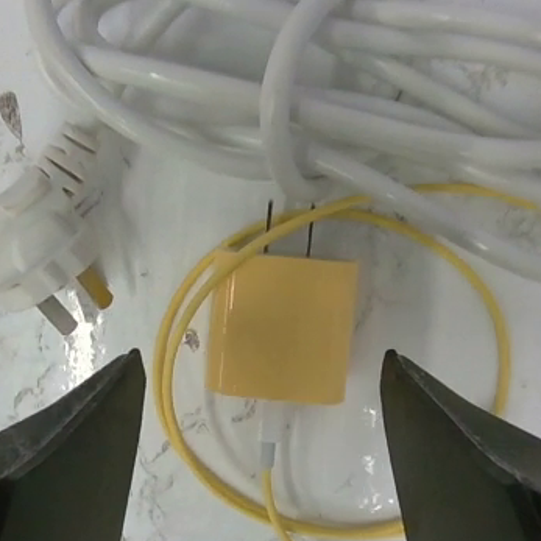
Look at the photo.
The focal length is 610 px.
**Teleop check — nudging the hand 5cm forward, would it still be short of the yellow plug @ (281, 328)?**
no

